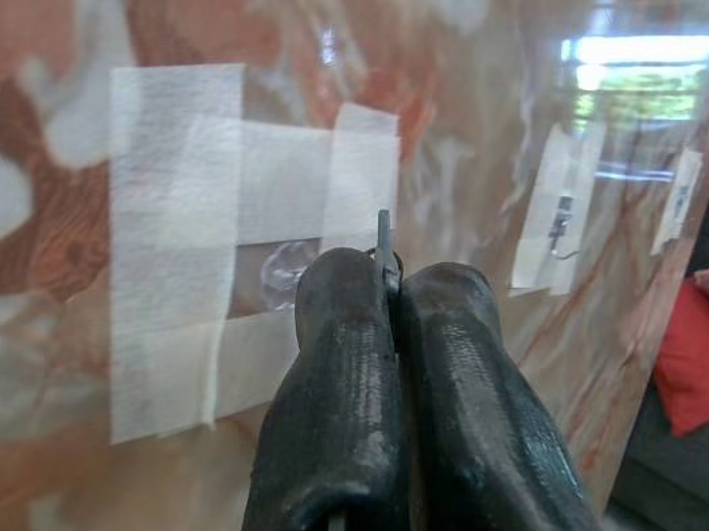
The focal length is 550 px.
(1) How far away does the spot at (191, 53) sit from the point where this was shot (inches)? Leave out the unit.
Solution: 4.8
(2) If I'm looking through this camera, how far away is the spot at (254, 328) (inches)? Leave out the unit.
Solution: 6.4
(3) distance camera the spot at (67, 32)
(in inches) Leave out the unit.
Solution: 4.1
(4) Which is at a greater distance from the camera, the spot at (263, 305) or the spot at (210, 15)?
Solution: spot at (263, 305)
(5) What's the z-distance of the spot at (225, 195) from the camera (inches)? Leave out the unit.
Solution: 5.5
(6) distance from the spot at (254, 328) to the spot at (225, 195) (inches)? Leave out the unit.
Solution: 1.7
